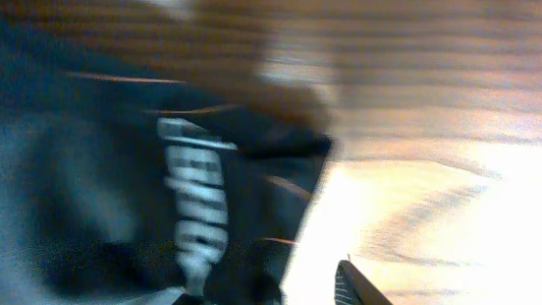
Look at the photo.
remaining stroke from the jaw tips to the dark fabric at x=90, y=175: 20mm
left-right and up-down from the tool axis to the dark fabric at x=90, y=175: left: 60mm, up: 27mm
